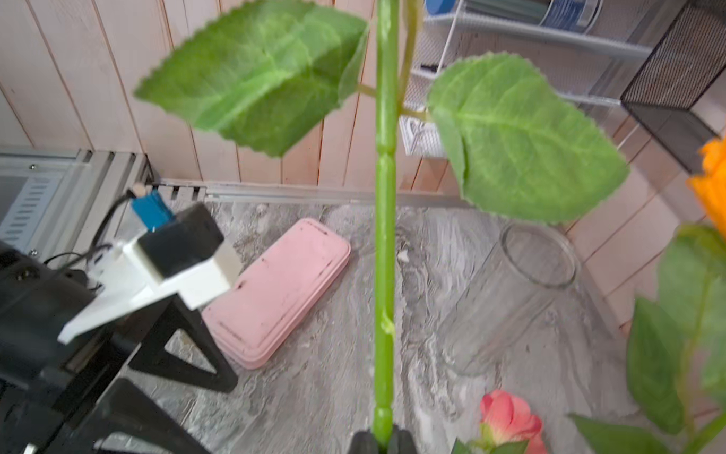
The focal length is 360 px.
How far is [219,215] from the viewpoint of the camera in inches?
21.18

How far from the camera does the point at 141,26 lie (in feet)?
1.52

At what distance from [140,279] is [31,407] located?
0.08 m

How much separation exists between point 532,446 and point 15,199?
717 millimetres

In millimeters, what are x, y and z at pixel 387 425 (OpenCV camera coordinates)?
(6, 45, 84)

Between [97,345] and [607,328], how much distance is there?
60.4 cm

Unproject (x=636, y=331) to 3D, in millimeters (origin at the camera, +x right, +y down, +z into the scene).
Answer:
(149, 53, 182)

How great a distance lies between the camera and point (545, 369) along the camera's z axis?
45.3 centimetres

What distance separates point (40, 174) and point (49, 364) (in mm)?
486

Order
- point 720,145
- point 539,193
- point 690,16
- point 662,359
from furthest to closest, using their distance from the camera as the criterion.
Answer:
point 690,16 > point 662,359 > point 720,145 > point 539,193

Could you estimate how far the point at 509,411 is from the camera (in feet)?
1.21

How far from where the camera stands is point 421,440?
0.38m

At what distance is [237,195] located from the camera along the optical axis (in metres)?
0.57

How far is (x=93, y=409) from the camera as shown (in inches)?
7.14

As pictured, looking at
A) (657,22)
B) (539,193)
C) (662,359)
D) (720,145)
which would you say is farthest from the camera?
(657,22)

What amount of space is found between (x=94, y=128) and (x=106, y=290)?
0.47m

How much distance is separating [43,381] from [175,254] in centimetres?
9.4

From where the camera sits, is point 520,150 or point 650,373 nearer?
point 520,150

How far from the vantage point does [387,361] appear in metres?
0.09

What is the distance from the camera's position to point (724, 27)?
0.36 m

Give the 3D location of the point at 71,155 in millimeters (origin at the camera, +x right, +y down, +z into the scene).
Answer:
(-442, -100, 578)

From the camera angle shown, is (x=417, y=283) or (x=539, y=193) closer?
(x=539, y=193)

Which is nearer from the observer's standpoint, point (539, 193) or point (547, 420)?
point (539, 193)
